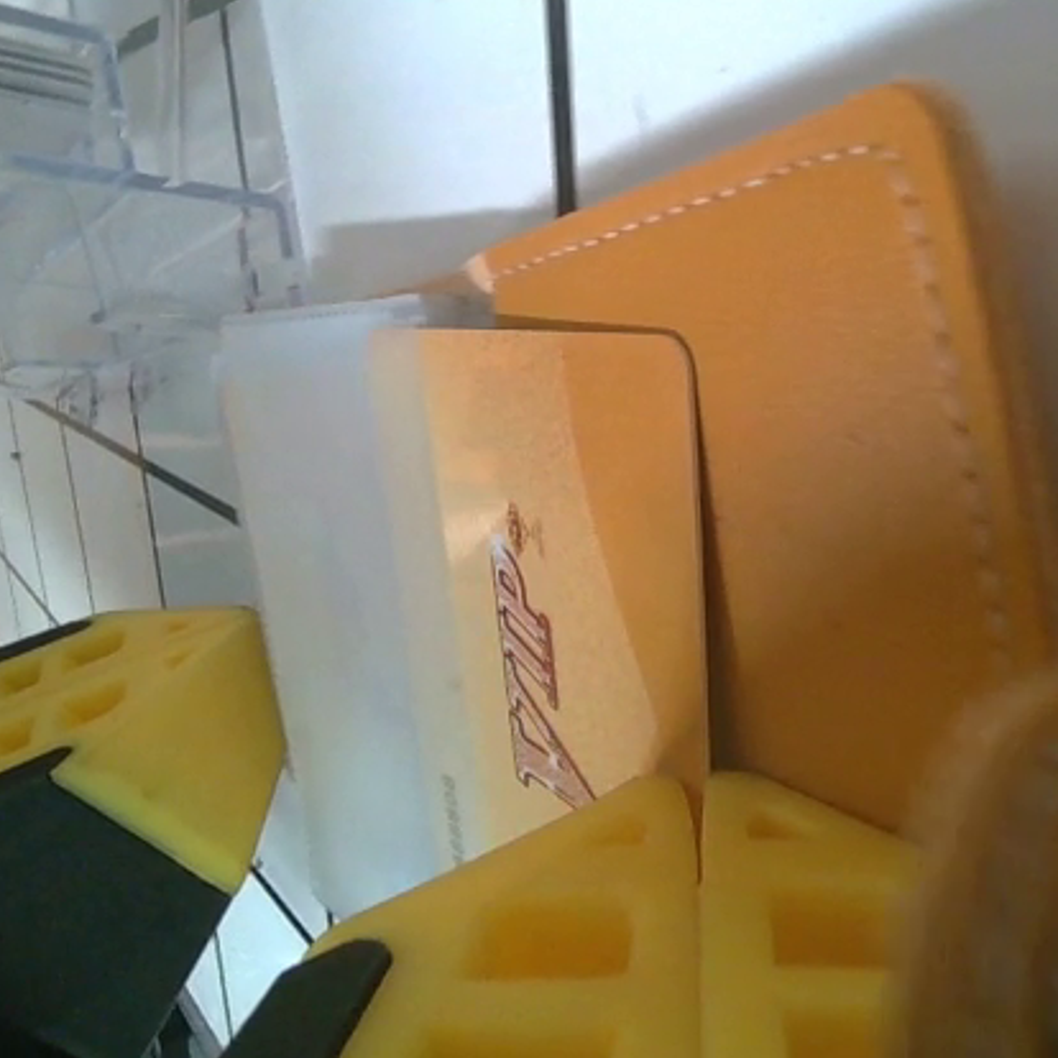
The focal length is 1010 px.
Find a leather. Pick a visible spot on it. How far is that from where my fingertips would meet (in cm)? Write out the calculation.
Where the fingertips would meet: pixel (701, 835), depth ≈ 9.3 cm
Leather: pixel (819, 261), depth ≈ 7.7 cm
Ahead = object depth - fingertip depth = 7.7 - 9.3 = -1.6 cm
Right of the fingertips ≈ 0.9 cm
Down from the fingertips ≈ -5.0 cm
Straight-line distance = √(ahead² + right² + down²) = √((-1.6)² + 0.9² + (-5.0)²) = 5.3 cm
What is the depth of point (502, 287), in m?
0.108
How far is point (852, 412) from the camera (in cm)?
7.7
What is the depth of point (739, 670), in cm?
9.0
